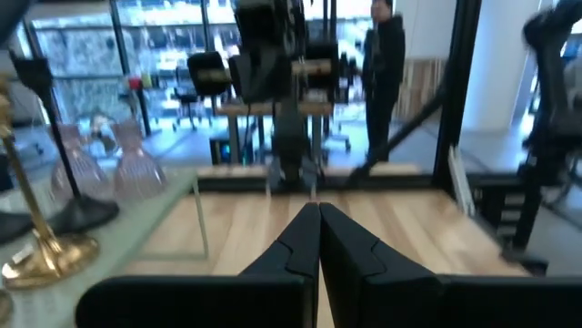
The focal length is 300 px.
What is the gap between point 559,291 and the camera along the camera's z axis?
0.04 metres

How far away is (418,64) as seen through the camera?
4.02 metres

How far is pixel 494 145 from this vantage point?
3.46 metres

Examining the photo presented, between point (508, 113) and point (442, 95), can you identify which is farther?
point (508, 113)

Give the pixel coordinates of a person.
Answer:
[382, 46]

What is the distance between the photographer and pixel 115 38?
4.19 meters

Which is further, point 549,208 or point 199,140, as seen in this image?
point 199,140

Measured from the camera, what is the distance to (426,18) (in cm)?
387.0

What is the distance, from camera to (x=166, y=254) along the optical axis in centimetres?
51.7

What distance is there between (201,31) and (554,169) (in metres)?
4.46

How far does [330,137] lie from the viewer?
379.6cm

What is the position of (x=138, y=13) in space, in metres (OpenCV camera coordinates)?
(-2.187, -2.177, 4.132)

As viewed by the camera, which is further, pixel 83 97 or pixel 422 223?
pixel 83 97

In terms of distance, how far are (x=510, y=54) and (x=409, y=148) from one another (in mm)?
1823

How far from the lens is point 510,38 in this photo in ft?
11.67

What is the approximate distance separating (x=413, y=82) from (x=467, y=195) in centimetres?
387.1

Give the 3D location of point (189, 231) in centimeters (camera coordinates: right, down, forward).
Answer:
(-20.6, 12.9, 58.5)

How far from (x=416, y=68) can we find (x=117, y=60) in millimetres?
4275
